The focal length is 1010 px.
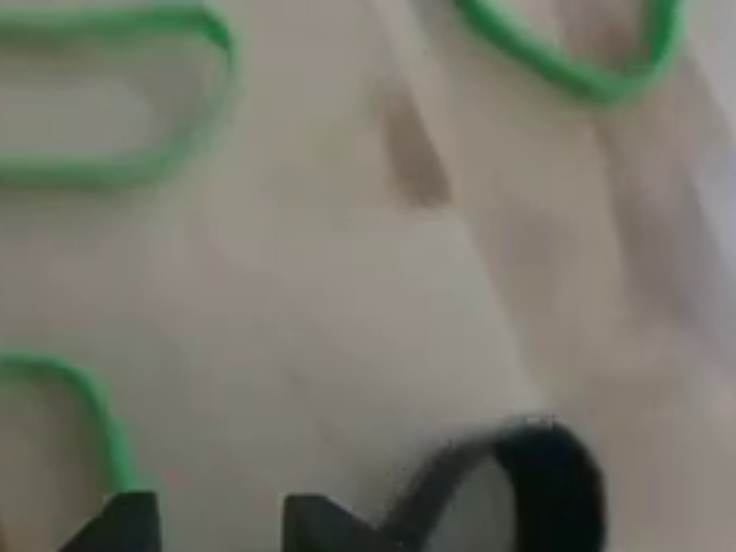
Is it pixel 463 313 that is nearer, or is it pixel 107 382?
pixel 107 382

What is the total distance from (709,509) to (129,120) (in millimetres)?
110

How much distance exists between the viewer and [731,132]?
196 mm

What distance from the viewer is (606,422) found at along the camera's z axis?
0.170m

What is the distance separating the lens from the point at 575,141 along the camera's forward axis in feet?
0.601

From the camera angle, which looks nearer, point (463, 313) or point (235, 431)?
point (235, 431)

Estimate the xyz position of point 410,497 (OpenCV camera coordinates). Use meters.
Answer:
(0.006, 0.033, 0.153)

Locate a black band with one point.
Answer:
(509, 522)

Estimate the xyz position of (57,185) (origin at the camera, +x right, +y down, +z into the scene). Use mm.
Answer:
(-46, -14, 146)

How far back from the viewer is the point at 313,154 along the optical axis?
0.537ft

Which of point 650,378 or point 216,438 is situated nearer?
point 216,438

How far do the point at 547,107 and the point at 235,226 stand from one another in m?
0.060

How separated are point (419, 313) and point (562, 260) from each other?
28mm

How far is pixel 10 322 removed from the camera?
0.452 ft

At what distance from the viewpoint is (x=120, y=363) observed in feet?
0.467

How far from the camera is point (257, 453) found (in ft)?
0.481

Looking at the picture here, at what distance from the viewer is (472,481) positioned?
0.156 meters

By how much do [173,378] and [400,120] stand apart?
58 mm
